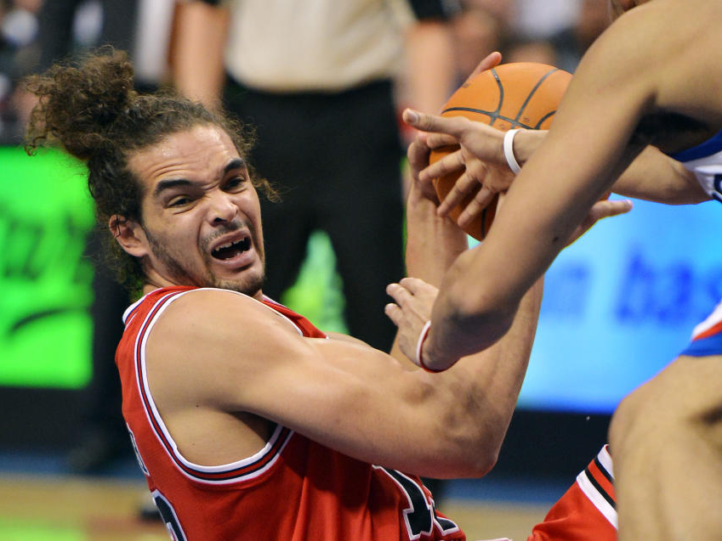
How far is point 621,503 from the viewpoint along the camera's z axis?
3.06m

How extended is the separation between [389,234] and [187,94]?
86 centimetres

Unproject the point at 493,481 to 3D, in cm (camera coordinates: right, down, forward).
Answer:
(65, 103, 988)

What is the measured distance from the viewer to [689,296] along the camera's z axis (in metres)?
9.36

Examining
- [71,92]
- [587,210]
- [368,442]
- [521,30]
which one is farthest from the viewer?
[521,30]

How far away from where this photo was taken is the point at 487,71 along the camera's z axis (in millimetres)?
4734

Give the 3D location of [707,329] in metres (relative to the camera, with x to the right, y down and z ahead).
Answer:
(0.54, 0.09, 3.12)

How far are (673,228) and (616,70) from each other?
663 centimetres

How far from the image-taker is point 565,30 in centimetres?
1311

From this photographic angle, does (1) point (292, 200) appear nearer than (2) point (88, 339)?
Yes

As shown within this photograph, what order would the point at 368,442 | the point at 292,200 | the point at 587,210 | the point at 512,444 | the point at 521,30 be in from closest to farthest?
1. the point at 587,210
2. the point at 368,442
3. the point at 292,200
4. the point at 512,444
5. the point at 521,30

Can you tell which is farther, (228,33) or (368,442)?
(228,33)

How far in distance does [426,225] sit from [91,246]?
5.40 metres

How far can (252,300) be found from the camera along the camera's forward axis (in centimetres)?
434

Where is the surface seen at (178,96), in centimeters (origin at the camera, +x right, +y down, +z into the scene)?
(-48, -46, 536)

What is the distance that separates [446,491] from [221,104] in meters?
3.40

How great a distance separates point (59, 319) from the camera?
10472mm

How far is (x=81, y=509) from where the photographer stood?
856cm

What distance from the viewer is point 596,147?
298cm

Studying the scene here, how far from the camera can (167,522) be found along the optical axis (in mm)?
4403

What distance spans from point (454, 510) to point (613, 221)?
172 centimetres

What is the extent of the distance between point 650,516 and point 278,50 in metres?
4.38
